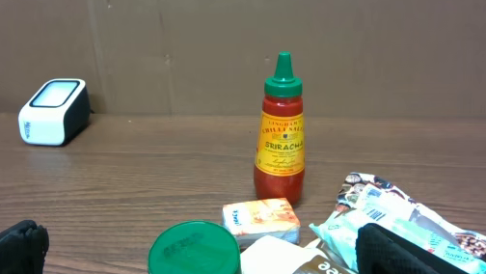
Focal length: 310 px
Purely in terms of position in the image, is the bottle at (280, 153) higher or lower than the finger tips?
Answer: higher
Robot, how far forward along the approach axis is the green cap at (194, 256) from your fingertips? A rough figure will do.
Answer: 9 centimetres
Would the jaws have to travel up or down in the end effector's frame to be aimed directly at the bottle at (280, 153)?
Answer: down
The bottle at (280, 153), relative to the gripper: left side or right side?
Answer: right
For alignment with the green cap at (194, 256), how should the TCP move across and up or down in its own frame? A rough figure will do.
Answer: left 1 centimetre, down 10 centimetres
